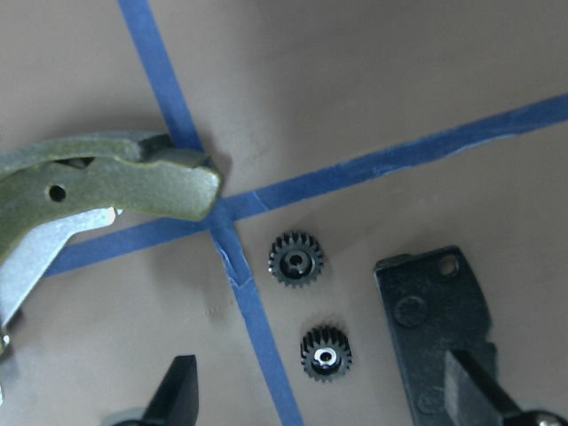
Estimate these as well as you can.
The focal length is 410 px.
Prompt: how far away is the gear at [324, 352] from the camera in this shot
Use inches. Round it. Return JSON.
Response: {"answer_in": 7}

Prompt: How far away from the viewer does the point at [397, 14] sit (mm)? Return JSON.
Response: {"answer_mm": 145}

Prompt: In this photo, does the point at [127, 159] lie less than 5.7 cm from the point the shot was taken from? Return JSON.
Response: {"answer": false}

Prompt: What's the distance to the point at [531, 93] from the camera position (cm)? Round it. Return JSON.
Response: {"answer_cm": 15}

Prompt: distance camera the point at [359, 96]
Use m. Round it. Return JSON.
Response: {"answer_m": 0.15}

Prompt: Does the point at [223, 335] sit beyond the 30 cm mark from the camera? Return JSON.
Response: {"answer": false}

